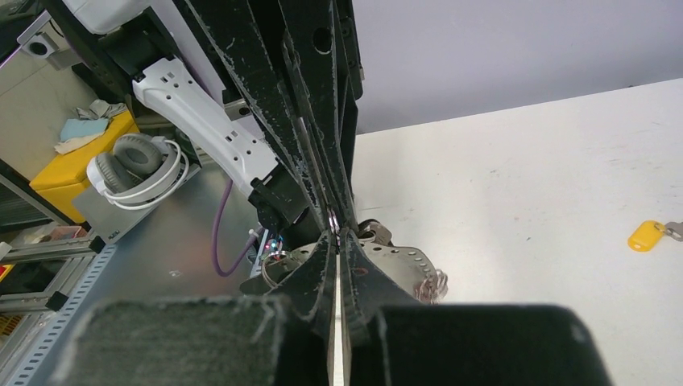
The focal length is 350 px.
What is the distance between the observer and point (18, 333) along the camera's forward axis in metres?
0.603

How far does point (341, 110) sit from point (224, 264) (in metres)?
0.478

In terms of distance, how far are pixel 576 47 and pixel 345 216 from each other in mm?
649

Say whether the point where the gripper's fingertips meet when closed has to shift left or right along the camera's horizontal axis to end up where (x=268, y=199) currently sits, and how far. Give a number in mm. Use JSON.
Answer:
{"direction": "left", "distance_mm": 93}

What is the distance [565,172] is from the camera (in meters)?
0.502

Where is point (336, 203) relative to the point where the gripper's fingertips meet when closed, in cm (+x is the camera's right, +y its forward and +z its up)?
(-0.1, 0.2, 1.4)

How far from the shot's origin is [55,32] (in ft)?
2.026

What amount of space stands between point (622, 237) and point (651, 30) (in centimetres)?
38.7

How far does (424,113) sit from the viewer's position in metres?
0.713

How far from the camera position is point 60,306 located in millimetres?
615

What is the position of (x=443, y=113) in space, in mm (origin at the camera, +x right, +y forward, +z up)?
(206, 707, 168)

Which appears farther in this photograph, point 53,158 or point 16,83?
point 53,158

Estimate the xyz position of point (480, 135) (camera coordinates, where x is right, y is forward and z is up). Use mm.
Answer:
(242, 608, 106)

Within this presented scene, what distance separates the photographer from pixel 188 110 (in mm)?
426

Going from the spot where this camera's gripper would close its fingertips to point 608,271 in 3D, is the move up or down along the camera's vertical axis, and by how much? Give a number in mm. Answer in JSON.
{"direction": "down", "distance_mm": 68}

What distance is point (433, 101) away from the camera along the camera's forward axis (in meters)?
0.694

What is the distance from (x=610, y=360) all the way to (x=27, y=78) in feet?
9.542

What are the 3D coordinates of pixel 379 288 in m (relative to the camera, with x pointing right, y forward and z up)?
(0.009, 0.084, -0.022)

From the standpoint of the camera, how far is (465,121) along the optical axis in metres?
0.648

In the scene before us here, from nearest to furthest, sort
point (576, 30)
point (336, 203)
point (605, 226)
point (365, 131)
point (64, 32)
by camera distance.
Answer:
point (336, 203), point (64, 32), point (605, 226), point (576, 30), point (365, 131)

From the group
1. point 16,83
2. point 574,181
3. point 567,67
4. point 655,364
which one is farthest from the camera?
point 16,83

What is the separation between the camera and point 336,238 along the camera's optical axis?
0.428ft

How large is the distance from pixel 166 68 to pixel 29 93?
7.886 feet

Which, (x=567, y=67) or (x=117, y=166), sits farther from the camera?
(x=117, y=166)

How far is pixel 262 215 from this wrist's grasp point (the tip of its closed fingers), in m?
0.343

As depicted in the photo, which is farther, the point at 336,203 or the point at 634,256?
the point at 634,256

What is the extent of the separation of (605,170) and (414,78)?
13.76 inches
